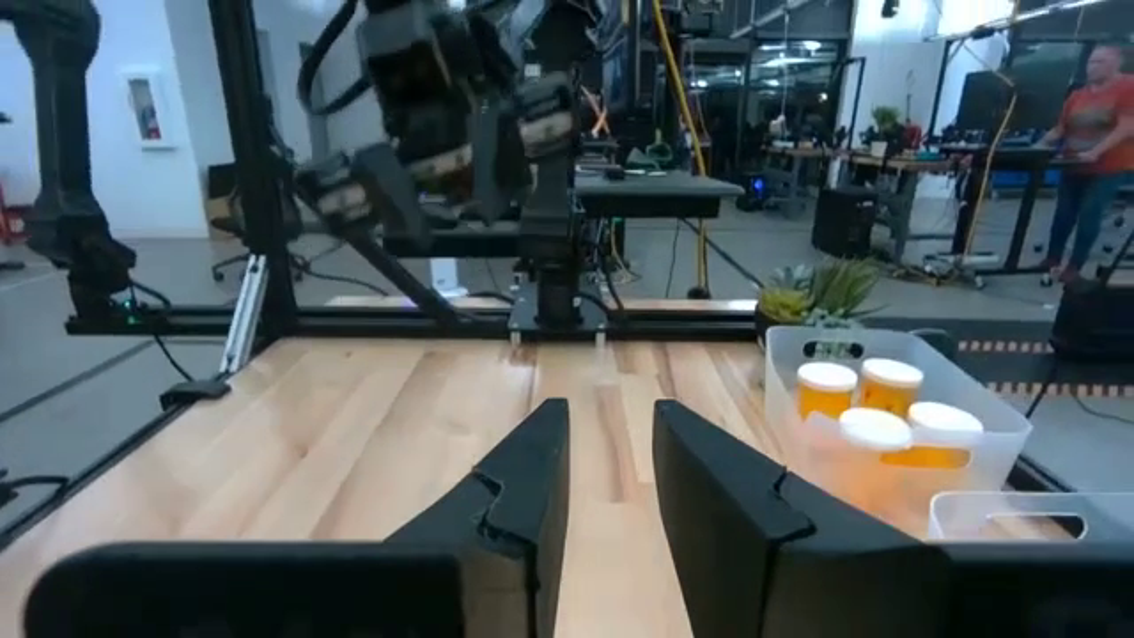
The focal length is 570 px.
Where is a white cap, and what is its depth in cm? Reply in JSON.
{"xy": [876, 431], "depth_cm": 38.6}
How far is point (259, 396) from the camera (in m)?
0.573
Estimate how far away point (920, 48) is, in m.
4.464
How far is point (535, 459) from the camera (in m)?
0.077
